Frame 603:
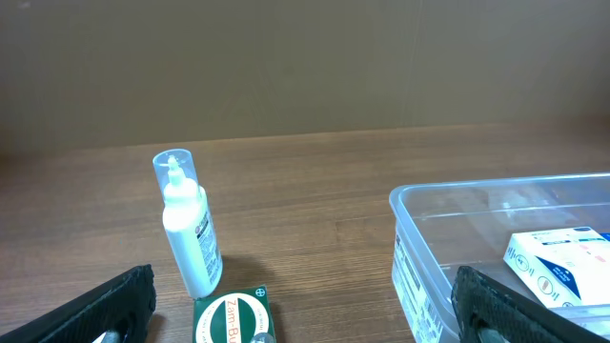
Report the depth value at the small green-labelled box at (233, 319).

Its depth is about 241 mm.

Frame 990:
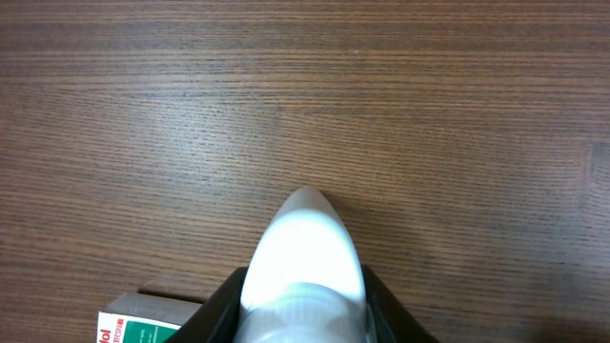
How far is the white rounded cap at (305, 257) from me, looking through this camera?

It's about 82 mm away.

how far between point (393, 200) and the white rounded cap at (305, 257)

About 98 mm apart.

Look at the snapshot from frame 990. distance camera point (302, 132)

The camera is 171 mm from point (302, 132).

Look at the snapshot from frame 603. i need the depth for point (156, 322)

271 mm or so.

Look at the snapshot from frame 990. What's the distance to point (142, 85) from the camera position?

Close to 177 mm.

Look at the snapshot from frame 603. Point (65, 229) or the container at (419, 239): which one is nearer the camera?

Looks like the container at (419, 239).

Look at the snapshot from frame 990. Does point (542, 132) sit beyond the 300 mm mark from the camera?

no

